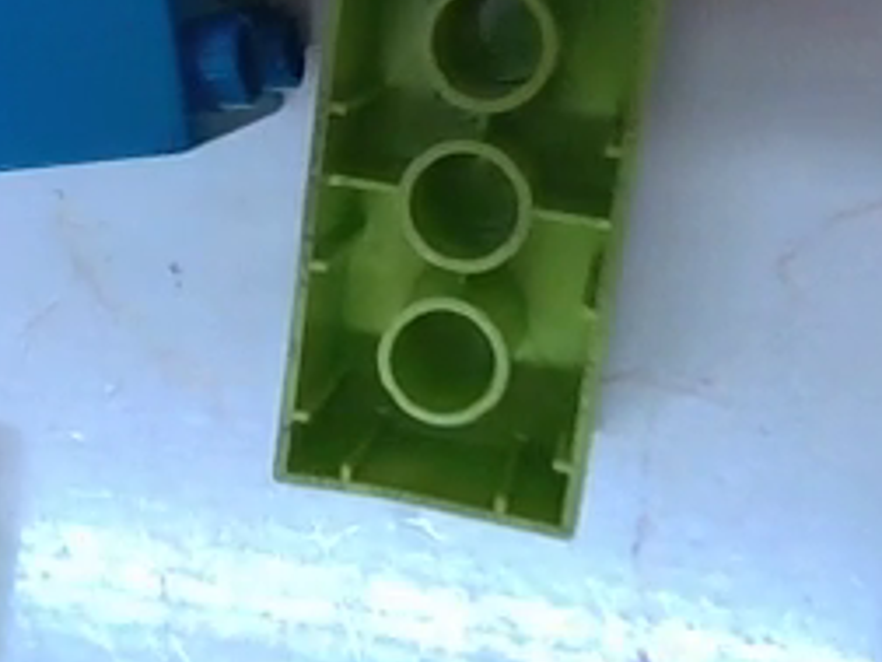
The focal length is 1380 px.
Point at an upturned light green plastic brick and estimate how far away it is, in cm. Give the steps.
Pixel: (467, 190)
Edges: (312, 176), (621, 216)
Span in the image = sqrt((621 - 312)^2 + (216 - 176)^2) = 312 px
True span ≈ 3.1 cm
Distance = focal length * true span / span in the image = 1380 * 3.1 / 312 = 13.7 cm
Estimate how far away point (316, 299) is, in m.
0.14
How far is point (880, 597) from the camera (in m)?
0.16
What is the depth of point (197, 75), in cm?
13.3
